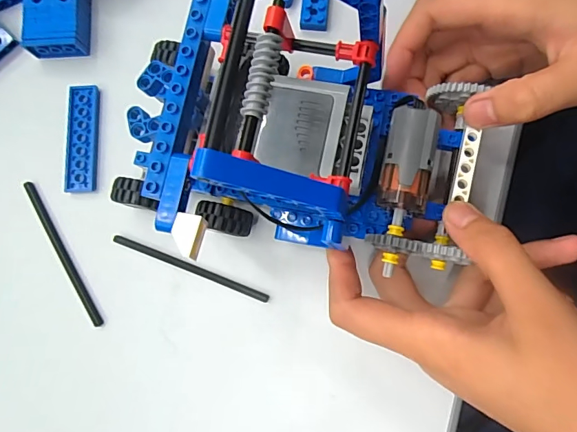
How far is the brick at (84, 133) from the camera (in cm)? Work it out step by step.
Edges: (85, 85), (80, 193)
Physical size ≈ 6.3 cm
Size in the image = √((85 - 80)² + (193 - 85)²) = 108 px
Focal length ≈ 440 px
Distance from the camera = focal length · physical size / size in the image = 440 · 6.3 / 108 = 25.7 cm
